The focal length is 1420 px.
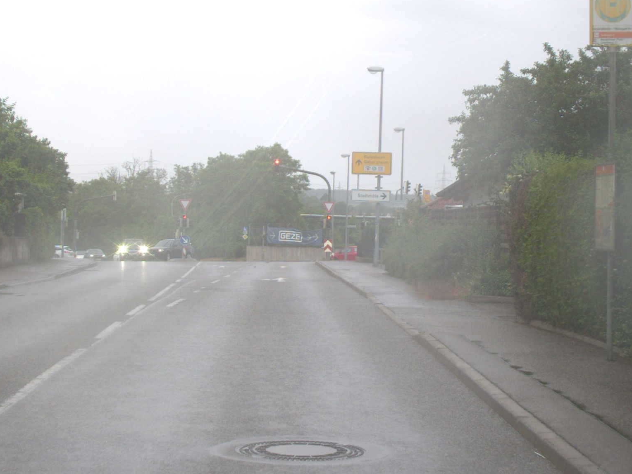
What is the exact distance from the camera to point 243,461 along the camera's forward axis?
8865 mm

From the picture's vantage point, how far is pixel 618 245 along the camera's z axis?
13654 millimetres

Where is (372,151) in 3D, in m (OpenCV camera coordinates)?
(2.26, -3.40, 56.70)

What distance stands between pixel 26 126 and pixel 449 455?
68597 mm

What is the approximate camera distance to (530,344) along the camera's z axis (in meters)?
16.1

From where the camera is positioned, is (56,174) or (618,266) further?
(56,174)

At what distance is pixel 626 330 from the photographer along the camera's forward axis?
14.1 m

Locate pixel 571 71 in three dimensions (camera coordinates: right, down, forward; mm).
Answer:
(4524, -2904, 25143)

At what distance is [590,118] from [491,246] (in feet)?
12.6

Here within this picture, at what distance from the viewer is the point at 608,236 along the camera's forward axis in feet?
47.6

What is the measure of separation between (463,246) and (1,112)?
51859mm

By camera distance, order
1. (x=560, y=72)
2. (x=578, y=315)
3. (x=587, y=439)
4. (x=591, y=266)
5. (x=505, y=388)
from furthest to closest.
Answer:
(x=560, y=72)
(x=578, y=315)
(x=591, y=266)
(x=505, y=388)
(x=587, y=439)

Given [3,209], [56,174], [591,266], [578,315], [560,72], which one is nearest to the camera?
[591,266]

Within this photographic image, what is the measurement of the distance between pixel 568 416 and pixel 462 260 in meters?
18.3

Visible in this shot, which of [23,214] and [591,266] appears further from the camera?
[23,214]

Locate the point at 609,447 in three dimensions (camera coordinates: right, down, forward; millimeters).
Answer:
(1809, 1293, 8790)

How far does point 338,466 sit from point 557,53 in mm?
19517

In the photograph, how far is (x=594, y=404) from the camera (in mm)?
10623

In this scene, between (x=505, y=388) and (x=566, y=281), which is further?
(x=566, y=281)

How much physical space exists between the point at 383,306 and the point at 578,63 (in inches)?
268

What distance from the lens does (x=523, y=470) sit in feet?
28.4

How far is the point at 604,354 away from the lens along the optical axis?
14.8 meters

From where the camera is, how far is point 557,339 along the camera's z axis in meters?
16.8
